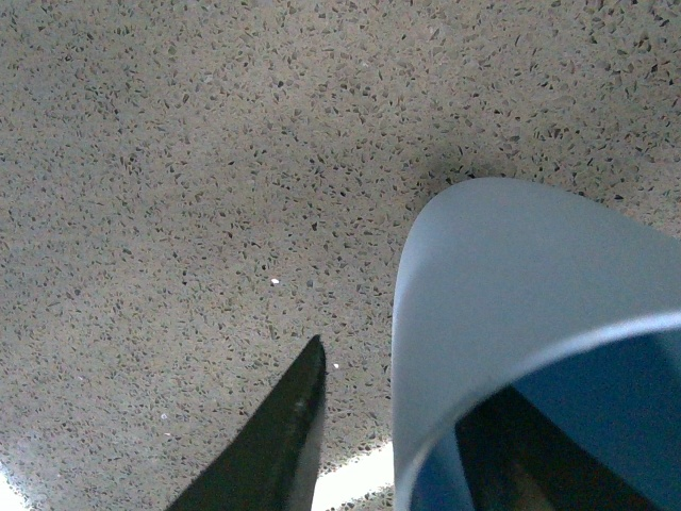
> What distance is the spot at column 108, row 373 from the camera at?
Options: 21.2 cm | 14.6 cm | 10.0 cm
21.2 cm
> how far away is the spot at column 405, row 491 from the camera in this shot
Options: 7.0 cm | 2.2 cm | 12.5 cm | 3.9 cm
7.0 cm
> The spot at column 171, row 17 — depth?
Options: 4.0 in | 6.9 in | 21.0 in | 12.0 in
6.9 in
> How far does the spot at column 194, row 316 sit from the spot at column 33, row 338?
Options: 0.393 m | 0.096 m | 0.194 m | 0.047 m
0.096 m
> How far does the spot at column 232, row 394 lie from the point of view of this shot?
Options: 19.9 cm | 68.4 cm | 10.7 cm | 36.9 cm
19.9 cm
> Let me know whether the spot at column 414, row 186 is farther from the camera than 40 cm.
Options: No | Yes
No
